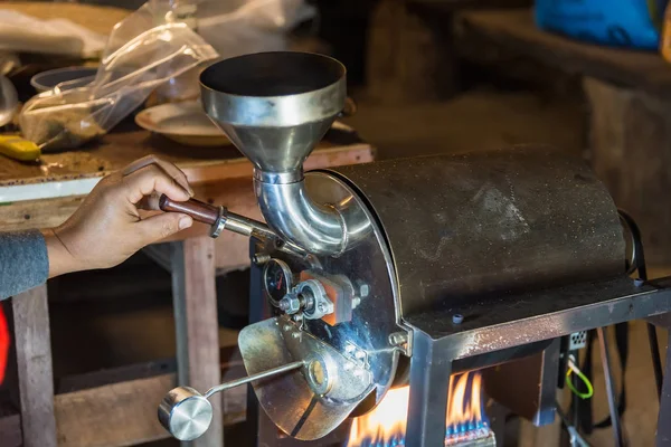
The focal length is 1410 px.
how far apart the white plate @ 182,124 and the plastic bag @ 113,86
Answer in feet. 0.4 ft
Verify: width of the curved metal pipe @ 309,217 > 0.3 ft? no
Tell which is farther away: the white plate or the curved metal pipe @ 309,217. the white plate
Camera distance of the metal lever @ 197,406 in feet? 4.5 ft
